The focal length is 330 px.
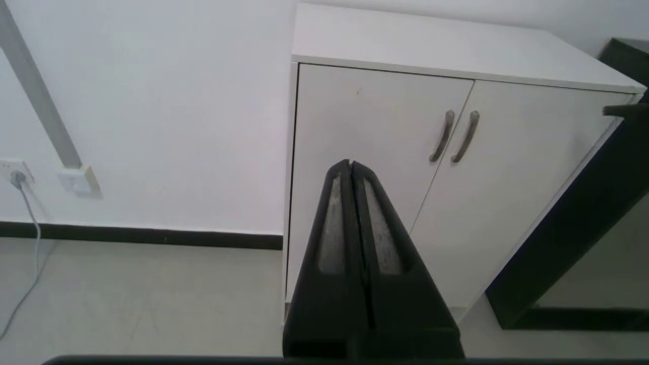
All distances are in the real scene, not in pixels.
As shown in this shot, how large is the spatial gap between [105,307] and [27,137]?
49.7cm

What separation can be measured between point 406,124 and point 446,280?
1.578ft

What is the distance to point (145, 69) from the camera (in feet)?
2.36

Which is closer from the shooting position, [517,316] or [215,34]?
[215,34]

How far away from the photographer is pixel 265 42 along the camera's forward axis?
2.261 ft

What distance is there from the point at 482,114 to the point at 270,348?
2.572 feet

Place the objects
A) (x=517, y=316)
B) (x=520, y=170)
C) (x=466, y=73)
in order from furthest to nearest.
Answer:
1. (x=517, y=316)
2. (x=520, y=170)
3. (x=466, y=73)

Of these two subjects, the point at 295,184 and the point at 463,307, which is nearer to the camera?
the point at 295,184

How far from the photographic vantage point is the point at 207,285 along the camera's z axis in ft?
3.32

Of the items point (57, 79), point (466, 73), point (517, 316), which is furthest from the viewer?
point (517, 316)

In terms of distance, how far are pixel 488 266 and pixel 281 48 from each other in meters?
0.68

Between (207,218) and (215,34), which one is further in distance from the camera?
(207,218)

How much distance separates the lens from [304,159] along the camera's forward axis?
1.710 feet

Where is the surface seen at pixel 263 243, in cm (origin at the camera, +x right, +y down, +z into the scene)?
(-20.1, 19.5, 110.9)

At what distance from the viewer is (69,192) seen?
3.071 feet

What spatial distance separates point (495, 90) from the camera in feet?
1.56

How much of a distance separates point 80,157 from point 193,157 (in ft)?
0.97

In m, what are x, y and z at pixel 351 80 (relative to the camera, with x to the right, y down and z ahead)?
(0.038, -0.141, 0.444)

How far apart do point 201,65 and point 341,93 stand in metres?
0.42

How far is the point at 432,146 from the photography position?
531 mm

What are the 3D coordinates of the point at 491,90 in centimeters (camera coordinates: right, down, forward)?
(24.2, -13.6, 47.4)

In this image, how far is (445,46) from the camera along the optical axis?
20.59 inches

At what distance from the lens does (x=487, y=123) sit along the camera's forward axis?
0.51m
